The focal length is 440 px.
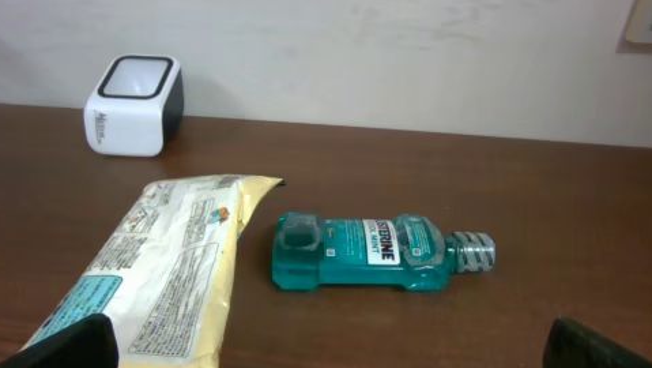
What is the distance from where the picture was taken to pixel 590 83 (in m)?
0.576

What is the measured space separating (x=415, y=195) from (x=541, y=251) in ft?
0.439

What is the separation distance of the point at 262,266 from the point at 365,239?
9.0cm

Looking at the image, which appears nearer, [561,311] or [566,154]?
[561,311]

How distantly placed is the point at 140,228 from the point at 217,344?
0.138m

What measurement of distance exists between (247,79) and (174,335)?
16.45 inches

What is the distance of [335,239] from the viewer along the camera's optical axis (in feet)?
1.122

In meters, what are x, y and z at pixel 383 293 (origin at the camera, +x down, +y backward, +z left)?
(0.085, -0.345, -0.044)

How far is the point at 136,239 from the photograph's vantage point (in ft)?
1.111

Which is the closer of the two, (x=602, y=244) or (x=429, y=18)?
(x=602, y=244)

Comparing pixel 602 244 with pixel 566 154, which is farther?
pixel 566 154

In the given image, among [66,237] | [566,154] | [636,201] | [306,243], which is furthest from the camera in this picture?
[566,154]

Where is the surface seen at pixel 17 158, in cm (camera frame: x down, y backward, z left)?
(-2.9, -50.6, 35.6)

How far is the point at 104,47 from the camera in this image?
1.964 feet

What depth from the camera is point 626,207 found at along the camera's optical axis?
472mm

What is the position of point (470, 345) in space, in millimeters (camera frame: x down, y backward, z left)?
(111, -304, -99)

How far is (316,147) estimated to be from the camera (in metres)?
0.564

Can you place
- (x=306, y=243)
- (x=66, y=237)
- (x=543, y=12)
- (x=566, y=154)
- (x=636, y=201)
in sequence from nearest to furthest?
(x=306, y=243), (x=66, y=237), (x=636, y=201), (x=543, y=12), (x=566, y=154)

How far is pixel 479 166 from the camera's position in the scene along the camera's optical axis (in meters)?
0.539

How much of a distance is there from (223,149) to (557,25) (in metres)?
0.443

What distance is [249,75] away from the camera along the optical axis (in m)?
0.605

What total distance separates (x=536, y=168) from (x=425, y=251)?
28.9 cm

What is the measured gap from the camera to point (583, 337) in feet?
0.270
